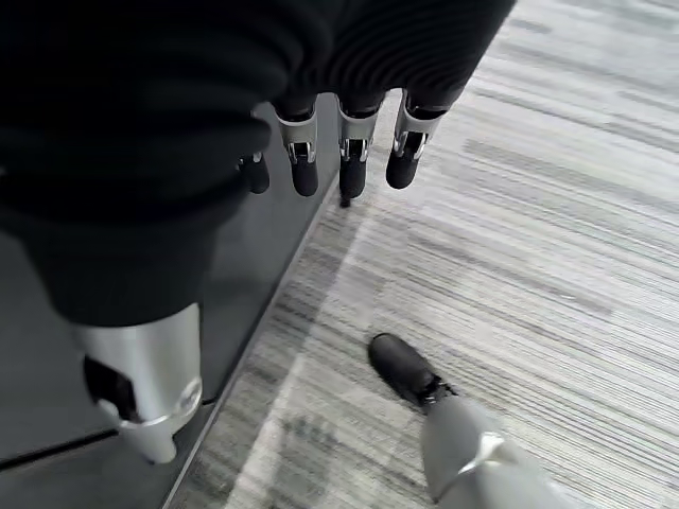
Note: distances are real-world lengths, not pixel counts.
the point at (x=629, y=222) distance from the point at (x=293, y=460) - 67.8 centimetres
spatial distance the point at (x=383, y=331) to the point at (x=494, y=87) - 54.8 centimetres
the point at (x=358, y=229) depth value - 62.0 centimetres
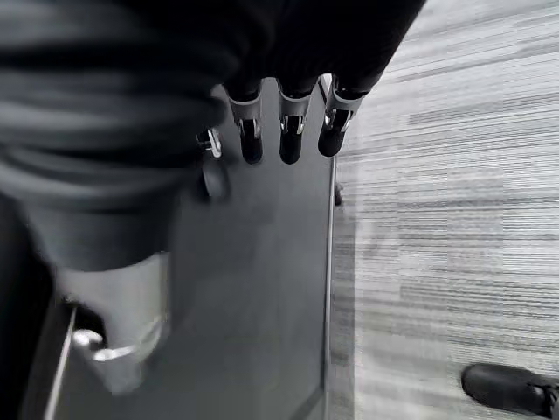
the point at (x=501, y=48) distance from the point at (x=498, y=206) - 37.7 centimetres
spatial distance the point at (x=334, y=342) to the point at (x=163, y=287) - 58.4 centimetres
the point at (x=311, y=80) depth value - 9.2 centimetres
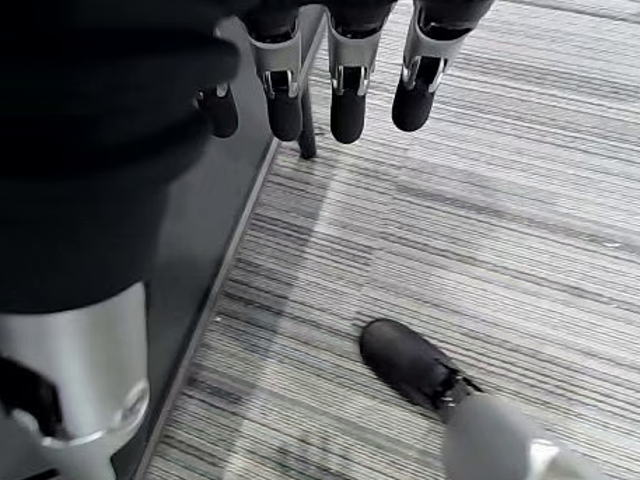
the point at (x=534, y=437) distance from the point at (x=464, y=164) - 42.0 centimetres
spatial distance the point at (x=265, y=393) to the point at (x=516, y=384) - 29.3 centimetres
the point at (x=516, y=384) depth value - 51.2 centimetres
